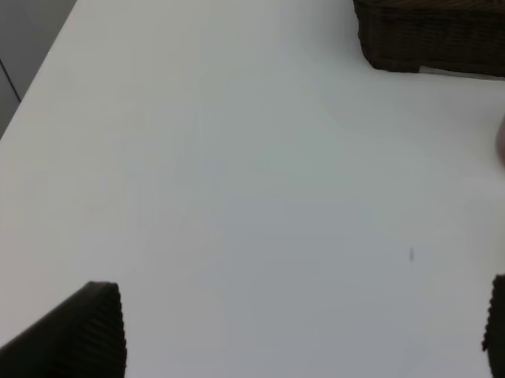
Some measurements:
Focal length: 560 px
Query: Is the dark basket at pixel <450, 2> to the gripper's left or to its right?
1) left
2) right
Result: 2) right
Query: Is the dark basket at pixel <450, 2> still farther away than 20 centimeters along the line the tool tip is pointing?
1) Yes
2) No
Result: 1) Yes
